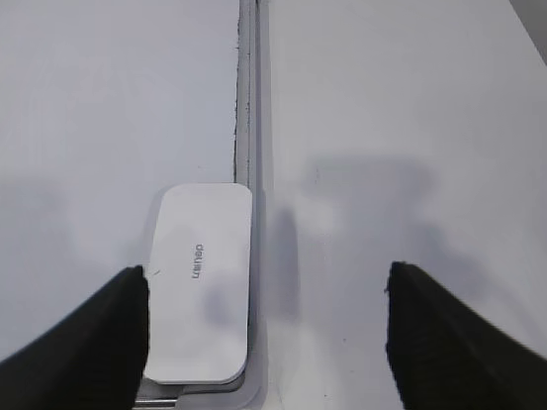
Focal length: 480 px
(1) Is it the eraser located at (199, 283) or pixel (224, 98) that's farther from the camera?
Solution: Pixel (224, 98)
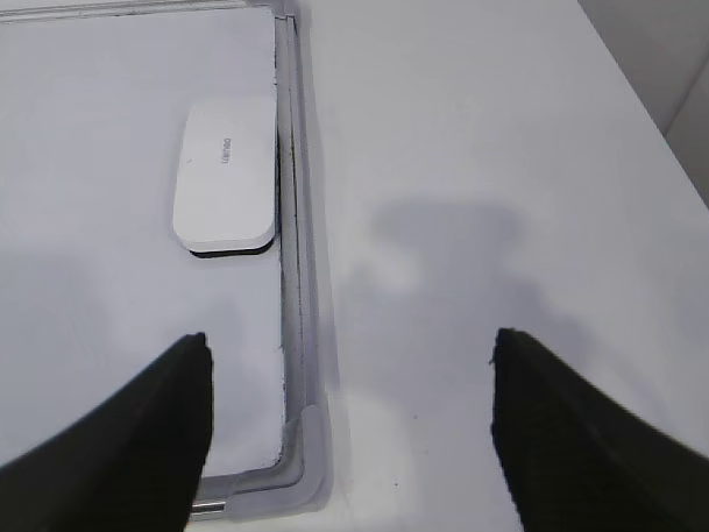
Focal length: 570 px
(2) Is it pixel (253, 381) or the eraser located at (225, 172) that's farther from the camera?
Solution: The eraser located at (225, 172)
